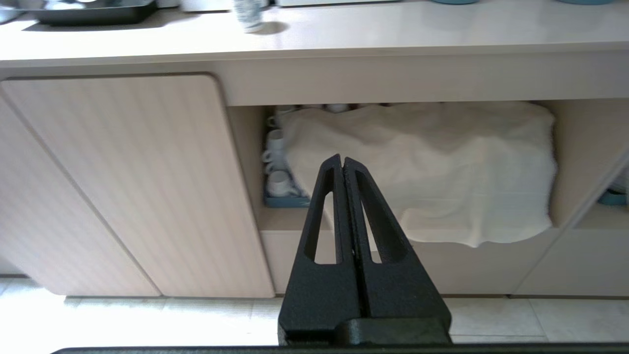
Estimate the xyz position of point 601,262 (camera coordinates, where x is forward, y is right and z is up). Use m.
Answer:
(0.936, 0.837, -0.244)

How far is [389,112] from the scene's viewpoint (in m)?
0.861

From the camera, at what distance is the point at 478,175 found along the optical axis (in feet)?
2.625

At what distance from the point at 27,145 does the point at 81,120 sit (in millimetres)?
164

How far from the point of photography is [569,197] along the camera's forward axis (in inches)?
31.48

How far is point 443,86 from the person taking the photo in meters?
0.563

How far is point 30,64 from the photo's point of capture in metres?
0.548

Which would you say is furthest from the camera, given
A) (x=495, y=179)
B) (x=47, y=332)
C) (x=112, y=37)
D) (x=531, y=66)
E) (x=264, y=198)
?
(x=47, y=332)

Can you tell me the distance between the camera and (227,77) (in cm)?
56.3

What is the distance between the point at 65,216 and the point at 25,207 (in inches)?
3.72

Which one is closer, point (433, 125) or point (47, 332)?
point (433, 125)

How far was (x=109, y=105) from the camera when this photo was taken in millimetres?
593

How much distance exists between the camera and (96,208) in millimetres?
802

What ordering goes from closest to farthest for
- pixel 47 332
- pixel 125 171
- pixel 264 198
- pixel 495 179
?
1. pixel 125 171
2. pixel 495 179
3. pixel 264 198
4. pixel 47 332

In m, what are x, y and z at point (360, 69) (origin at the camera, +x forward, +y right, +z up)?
(0.543, 0.075, 0.188)

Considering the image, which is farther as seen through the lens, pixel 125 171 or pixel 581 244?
pixel 581 244

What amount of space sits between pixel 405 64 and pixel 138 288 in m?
1.101

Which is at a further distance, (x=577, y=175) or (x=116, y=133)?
(x=577, y=175)

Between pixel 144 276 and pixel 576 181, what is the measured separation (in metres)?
1.257

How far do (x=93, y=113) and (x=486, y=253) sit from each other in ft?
3.361

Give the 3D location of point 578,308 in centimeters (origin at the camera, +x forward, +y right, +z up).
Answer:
(107.5, 88.5, -43.5)

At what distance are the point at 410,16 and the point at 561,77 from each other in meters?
0.287

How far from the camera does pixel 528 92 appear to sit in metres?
0.568
